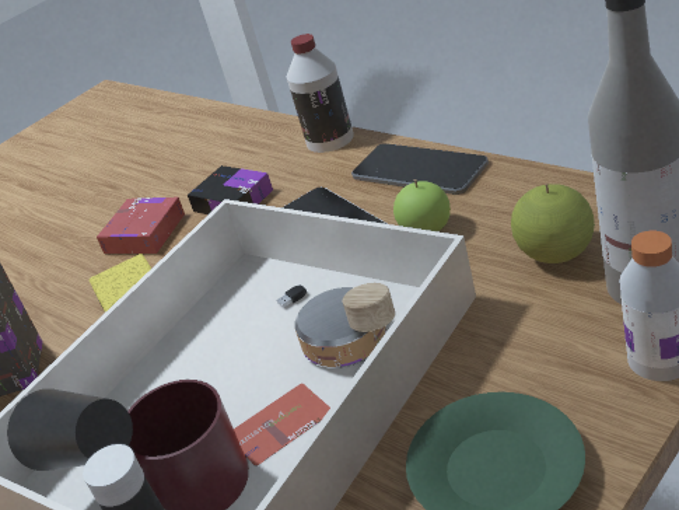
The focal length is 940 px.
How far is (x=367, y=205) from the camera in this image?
111.5 centimetres

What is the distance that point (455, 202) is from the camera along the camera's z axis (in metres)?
1.075

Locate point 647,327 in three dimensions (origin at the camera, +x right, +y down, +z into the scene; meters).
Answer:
(0.247, 0.057, 0.762)

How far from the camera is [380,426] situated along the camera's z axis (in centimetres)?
81.0

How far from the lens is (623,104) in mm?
753

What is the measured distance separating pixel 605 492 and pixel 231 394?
1.167 ft

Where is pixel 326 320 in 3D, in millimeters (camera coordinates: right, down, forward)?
(-12, 62, 900)

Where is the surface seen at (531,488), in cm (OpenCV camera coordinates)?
(14.7, 17.8, 73.3)

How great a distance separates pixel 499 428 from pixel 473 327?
5.31 inches

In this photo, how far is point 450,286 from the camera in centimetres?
88.3

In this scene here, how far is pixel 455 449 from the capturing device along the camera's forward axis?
2.564ft

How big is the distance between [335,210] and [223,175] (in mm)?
179

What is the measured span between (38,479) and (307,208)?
0.438 m

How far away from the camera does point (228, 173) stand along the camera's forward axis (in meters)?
1.202

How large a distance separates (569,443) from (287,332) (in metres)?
0.319

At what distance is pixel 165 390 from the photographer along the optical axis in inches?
31.93

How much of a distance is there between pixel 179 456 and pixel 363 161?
0.543m

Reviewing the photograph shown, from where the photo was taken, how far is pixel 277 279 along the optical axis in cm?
103.2
